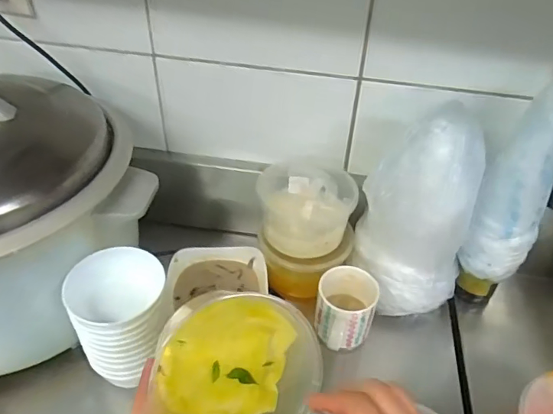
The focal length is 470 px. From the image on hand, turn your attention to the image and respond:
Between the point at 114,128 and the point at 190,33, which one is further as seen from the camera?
the point at 190,33

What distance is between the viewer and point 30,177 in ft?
1.662

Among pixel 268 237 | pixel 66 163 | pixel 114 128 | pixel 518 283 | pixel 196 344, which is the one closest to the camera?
pixel 196 344

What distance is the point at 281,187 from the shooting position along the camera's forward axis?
697 millimetres

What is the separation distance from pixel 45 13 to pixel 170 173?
38.7 cm

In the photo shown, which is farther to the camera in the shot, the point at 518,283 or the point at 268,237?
the point at 518,283

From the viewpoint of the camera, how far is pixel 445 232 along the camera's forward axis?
1.967ft

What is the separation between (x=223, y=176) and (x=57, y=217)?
0.541 meters

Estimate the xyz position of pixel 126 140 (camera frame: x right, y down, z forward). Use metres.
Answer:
(-0.192, -0.085, 0.614)

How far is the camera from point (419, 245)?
609 mm

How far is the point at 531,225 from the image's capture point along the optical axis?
0.616 m

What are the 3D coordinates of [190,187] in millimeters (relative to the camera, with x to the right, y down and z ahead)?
(-183, -42, 1015)

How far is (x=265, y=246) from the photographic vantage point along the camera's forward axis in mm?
712

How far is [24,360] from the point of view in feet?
2.042

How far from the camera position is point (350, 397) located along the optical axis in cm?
34.3

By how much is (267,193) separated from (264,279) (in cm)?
13.2

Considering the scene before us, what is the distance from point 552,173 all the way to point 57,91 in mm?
657

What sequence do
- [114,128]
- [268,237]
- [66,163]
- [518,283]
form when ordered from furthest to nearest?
[518,283]
[268,237]
[114,128]
[66,163]

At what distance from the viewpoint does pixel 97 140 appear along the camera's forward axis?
57.7cm

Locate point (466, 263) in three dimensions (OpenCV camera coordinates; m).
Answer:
(0.288, 0.086, 0.694)

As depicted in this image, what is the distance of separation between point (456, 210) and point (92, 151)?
44.8 centimetres

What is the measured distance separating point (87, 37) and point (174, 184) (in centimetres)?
37.0
